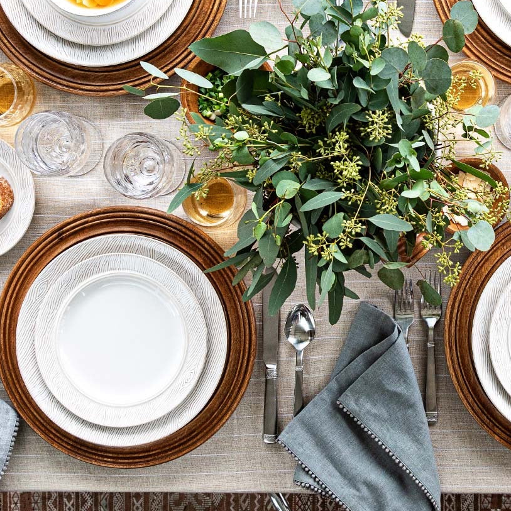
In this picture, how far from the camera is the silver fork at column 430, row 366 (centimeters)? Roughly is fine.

123 centimeters

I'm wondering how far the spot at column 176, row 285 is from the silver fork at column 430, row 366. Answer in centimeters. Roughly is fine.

35 centimeters

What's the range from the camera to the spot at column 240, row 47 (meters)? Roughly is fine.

0.95 meters

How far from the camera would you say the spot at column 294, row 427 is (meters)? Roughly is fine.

1.22 meters

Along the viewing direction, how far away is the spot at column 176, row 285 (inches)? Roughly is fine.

47 inches

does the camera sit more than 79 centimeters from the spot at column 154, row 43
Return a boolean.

true

